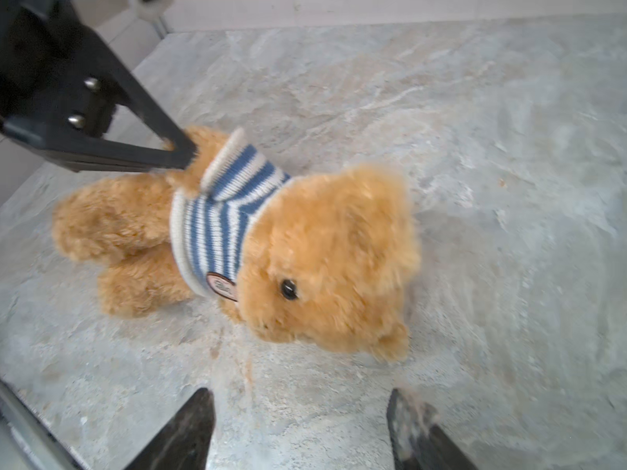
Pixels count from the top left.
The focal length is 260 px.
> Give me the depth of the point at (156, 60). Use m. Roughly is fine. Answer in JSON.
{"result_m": 0.63}
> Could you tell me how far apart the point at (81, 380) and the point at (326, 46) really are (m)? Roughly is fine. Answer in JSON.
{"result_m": 0.59}
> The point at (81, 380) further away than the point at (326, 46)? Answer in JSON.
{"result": false}
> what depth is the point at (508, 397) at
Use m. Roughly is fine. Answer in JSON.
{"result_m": 0.20}
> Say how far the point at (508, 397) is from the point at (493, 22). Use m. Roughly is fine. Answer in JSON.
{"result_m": 0.49}
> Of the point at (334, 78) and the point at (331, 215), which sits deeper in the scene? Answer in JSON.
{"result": "point at (334, 78)"}
